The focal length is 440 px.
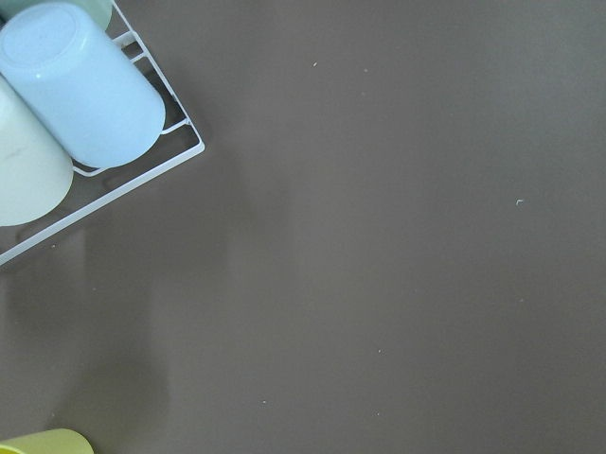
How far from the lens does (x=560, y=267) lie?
1.212 ft

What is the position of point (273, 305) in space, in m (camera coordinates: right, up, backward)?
(-0.025, -0.063, -0.363)

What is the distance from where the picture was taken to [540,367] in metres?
0.354

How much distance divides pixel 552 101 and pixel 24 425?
0.524 metres

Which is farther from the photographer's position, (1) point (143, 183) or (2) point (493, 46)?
(2) point (493, 46)

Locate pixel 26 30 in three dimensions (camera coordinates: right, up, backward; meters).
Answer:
(-0.153, 0.110, -0.242)

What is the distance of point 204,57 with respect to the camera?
0.405 meters

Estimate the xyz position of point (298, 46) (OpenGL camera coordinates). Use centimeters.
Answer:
(-0.4, 16.9, -40.7)

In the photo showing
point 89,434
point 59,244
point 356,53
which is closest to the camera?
point 89,434

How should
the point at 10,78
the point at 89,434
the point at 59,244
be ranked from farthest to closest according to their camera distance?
1. the point at 59,244
2. the point at 89,434
3. the point at 10,78

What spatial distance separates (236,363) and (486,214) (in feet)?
0.801

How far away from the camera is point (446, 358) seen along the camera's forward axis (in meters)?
0.355

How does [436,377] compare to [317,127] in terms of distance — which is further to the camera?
[317,127]

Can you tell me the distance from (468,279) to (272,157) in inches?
7.73

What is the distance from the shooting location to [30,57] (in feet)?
0.781

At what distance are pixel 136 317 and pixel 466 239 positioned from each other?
0.925 ft

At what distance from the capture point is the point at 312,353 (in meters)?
0.356

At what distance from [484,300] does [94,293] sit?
323 mm

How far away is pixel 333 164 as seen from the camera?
0.386 meters

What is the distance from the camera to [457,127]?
39.3 cm

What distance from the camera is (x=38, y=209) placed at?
11.41 inches

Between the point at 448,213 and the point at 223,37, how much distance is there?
26.0 cm
